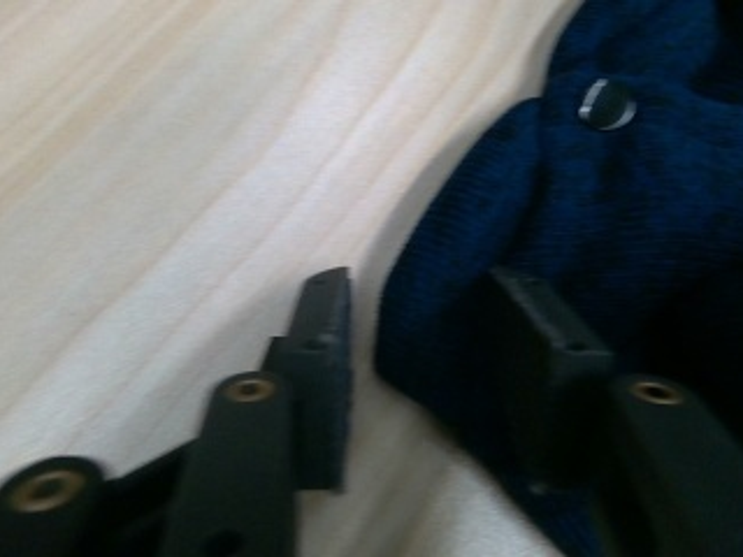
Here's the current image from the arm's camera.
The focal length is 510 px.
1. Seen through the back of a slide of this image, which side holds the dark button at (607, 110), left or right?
left
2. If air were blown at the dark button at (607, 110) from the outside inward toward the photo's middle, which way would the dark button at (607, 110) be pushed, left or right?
left
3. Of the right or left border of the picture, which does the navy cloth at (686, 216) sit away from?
left
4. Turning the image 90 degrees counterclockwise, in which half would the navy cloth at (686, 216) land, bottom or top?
top
